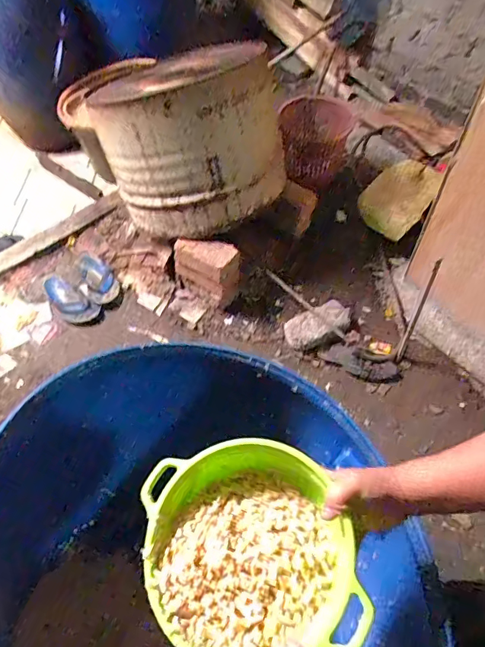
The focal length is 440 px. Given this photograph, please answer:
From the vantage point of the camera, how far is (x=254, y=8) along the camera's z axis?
2389 millimetres

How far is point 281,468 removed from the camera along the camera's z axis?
525 mm

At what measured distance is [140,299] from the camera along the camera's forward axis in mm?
1584

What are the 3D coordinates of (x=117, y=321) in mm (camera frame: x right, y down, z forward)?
(-433, -7, 1521)

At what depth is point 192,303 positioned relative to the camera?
1.55 metres

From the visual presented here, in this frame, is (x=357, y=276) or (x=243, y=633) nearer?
(x=243, y=633)

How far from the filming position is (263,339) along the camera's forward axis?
4.826 feet

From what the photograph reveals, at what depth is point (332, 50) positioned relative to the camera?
2.19 meters

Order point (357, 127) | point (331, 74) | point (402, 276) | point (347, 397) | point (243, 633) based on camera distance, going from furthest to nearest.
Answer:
point (331, 74) → point (357, 127) → point (402, 276) → point (347, 397) → point (243, 633)

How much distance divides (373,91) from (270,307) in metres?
1.32

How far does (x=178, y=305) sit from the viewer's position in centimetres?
155.5

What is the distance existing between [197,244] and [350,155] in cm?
108.7

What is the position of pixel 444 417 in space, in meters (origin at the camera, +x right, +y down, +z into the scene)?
(0.599, 0.278, 1.304)

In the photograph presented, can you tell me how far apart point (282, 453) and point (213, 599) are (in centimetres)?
15.9

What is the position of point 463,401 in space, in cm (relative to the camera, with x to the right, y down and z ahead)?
(66.9, 23.5, 133.0)

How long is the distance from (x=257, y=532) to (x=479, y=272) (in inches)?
44.34

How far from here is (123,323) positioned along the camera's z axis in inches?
59.78

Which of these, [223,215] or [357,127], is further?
[357,127]

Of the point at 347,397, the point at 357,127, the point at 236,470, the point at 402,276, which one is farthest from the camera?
the point at 357,127

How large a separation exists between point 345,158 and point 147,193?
1103 millimetres

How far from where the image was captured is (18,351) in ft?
4.73

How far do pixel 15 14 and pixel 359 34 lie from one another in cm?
146.3

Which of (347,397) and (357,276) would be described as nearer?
(347,397)
